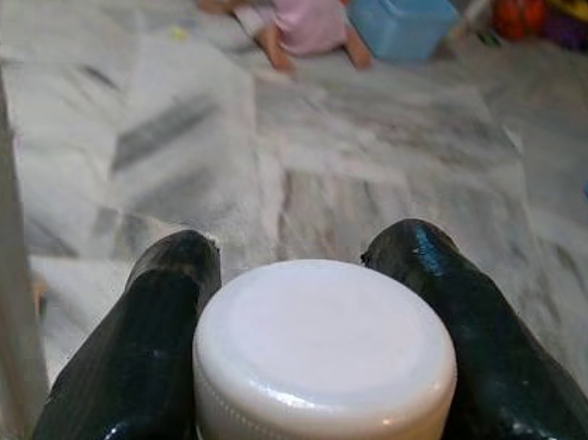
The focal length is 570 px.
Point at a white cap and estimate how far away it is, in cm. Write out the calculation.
Location: (324, 363)
Opposite edges: (197, 392), (452, 392)
Apparent size = 452 - 197 = 255 px
Physical size: about 2.7 cm
Distance from the camera = focal length * physical size / apparent size = 570 * 2.7 / 255 = 6.0 cm
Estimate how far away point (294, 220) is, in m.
1.189
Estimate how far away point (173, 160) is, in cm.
122.5
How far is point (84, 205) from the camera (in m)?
1.092
